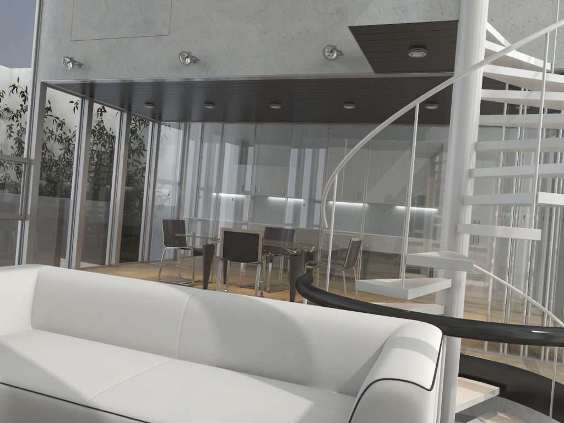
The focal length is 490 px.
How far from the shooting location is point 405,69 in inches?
191

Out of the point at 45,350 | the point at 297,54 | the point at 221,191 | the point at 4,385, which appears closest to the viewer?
the point at 4,385

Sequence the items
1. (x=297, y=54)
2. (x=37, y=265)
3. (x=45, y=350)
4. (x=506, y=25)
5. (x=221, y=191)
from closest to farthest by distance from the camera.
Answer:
(x=45, y=350)
(x=37, y=265)
(x=506, y=25)
(x=297, y=54)
(x=221, y=191)

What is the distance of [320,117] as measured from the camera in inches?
300

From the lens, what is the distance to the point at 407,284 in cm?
299

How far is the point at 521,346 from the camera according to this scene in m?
4.56

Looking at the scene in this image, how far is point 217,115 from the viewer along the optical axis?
8.20m

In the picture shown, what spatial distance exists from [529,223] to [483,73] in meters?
1.72

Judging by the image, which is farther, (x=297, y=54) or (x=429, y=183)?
(x=429, y=183)

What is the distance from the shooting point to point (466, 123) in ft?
11.5

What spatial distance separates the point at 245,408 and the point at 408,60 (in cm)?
369

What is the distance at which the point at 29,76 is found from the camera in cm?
662

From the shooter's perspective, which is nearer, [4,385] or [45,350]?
[4,385]

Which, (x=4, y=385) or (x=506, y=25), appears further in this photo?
(x=506, y=25)

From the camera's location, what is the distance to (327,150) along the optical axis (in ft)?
26.4

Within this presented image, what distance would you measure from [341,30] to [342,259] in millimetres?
3871

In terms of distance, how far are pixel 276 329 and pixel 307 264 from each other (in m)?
4.14

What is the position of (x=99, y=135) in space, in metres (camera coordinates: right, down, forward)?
(-2.97, -1.23, 7.95)

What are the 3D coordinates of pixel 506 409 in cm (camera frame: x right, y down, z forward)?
(243, 214, 529)

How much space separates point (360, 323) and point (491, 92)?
2225mm

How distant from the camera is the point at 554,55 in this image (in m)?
4.49

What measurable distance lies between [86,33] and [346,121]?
394cm

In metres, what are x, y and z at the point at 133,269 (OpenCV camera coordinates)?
(-2.54, 0.98, 8.32)
